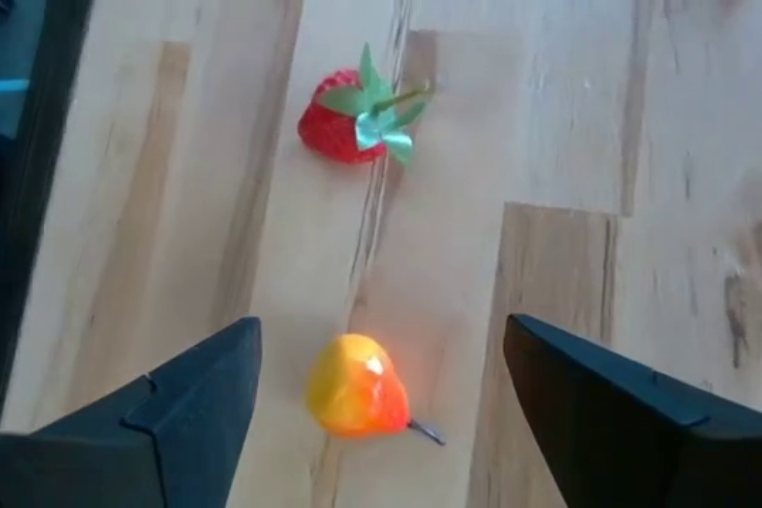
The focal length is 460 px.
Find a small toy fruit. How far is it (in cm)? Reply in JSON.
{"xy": [356, 389], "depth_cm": 13.6}
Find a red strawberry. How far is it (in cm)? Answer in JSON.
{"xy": [325, 125], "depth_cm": 15.3}
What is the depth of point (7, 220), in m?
0.19
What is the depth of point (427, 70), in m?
0.17
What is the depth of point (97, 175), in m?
0.18
